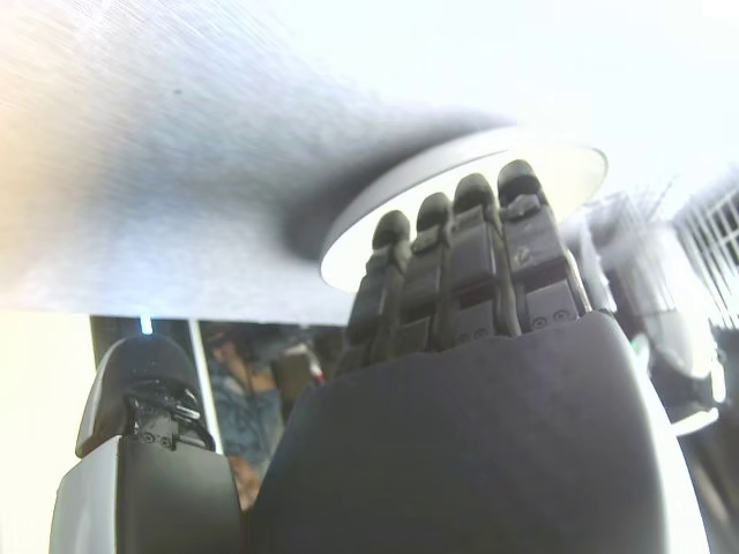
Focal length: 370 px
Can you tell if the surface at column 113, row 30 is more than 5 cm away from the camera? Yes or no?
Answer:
Yes
